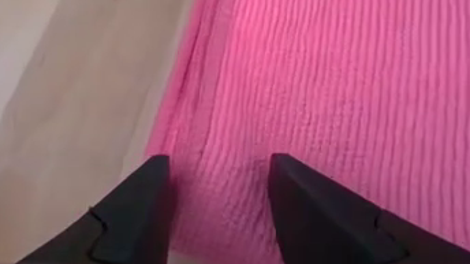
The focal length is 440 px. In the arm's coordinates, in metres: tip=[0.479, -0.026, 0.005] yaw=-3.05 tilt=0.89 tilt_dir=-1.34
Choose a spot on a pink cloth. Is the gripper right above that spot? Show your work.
Pink cloth: pixel (398, 55)
Spot straight below the gripper: (223, 182)
Offset right in the image ≈ 0.049 m
Offset up in the image ≈ 0.032 m
Image right, in the arm's axes = (cos(yaw), sin(yaw)) = (cos(-3.05), sin(-3.05)) = (-0.996, -0.091)
Image up, in the arm's axes = (-sin(yaw), cos(yaw)) = (0.091, -0.996)
Move = offset right × image right + offset up × image up = 0.049 × (-0.996, -0.091) + 0.032 × (0.091, -0.996) = (-0.046, -0.036) m
New position = tip + move = (0.479, -0.026) + (-0.046, -0.036) = (0.433, -0.062) m
Distance to move = √((-0.046)² + (-0.036)²) = 0.058 m
Lined up (within 0.02 m)? 0.058 ≥ 0.02, so no
